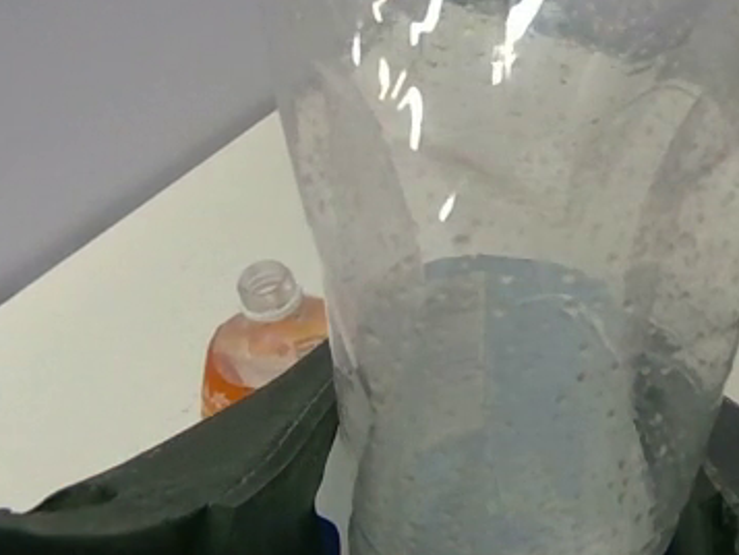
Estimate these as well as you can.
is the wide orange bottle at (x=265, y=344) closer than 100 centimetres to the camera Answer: yep
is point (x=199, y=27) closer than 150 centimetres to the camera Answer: yep
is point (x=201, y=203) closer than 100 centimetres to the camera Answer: yep
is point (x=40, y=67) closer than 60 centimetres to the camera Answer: nope
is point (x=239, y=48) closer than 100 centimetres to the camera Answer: yep
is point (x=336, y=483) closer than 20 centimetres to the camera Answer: yep
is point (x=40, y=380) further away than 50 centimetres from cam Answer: yep
